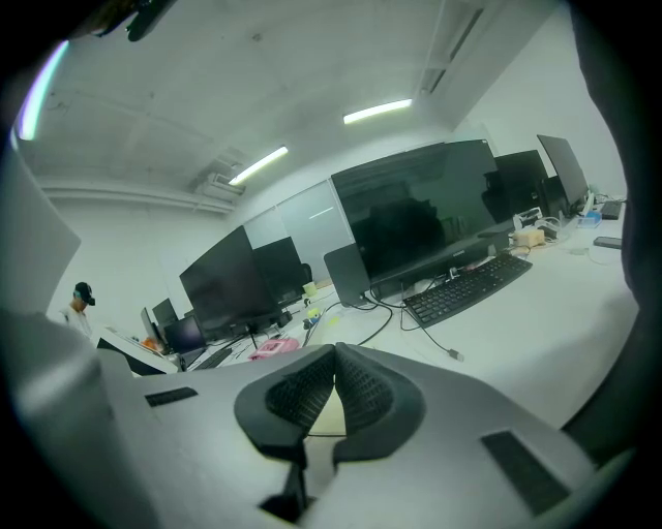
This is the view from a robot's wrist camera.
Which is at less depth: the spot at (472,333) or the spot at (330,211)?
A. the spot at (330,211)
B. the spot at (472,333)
B
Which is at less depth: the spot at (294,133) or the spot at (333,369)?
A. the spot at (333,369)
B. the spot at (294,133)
A
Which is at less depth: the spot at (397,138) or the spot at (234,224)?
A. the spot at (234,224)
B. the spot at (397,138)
B
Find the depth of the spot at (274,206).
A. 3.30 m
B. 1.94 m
A
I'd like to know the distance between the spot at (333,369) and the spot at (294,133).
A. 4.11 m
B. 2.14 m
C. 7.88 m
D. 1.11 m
A
